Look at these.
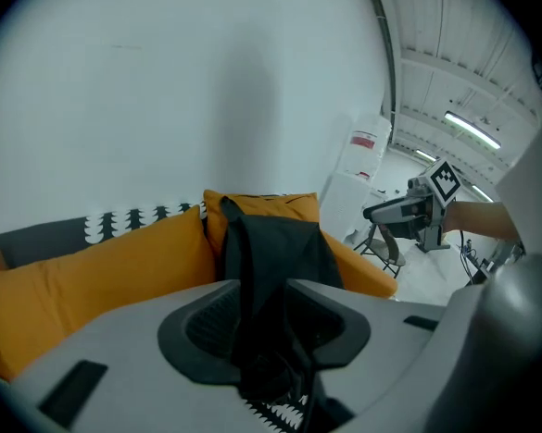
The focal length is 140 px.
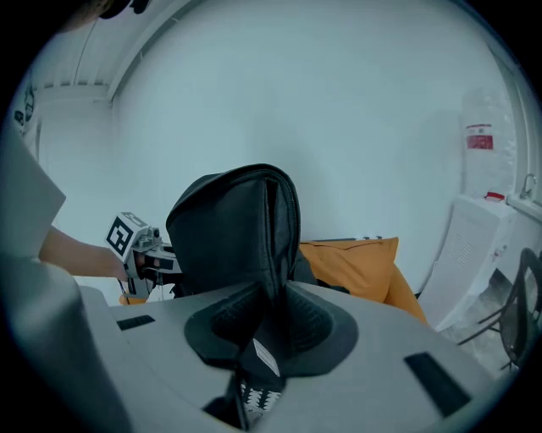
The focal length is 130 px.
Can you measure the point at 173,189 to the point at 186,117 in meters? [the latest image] 0.555m
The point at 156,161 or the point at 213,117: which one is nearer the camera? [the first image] The point at 156,161
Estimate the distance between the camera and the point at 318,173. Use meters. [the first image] 0.928m
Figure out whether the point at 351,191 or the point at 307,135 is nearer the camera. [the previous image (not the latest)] The point at 307,135
